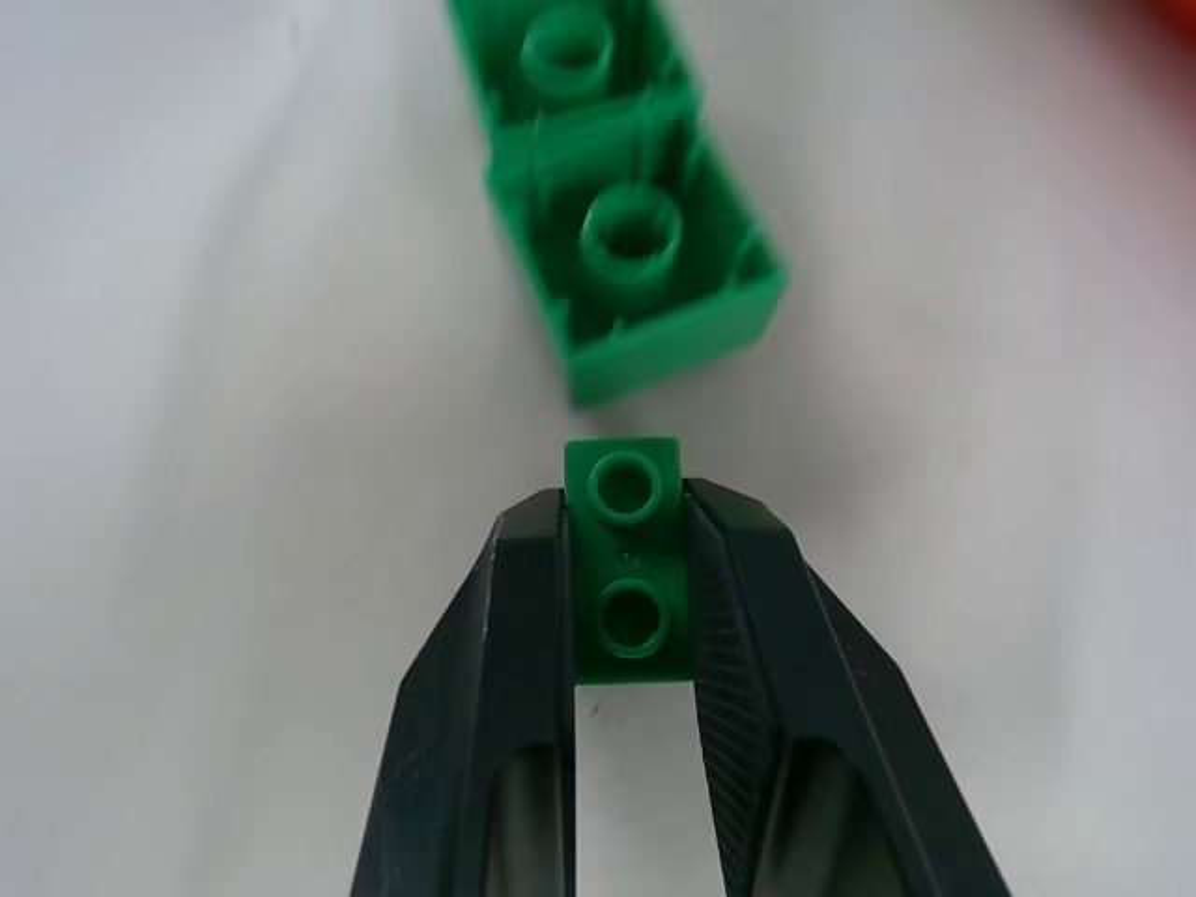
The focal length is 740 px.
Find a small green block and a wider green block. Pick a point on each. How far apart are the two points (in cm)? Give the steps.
Small green block: pixel (628, 541), depth ~ 9.5 cm
Wider green block: pixel (628, 245), depth ~ 11.2 cm
Difference in the image plane ~ 4.2 cm
Depth difference = 11.2 - 9.5 = 1.7 cm
Distance = sqrt(difference in the image plane**2 + depth difference**2) = sqrt(4.2**2 + 1.7**2) = 4.5 cm
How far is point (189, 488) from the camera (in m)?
0.122
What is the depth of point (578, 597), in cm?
9.3
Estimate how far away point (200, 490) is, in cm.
12.2
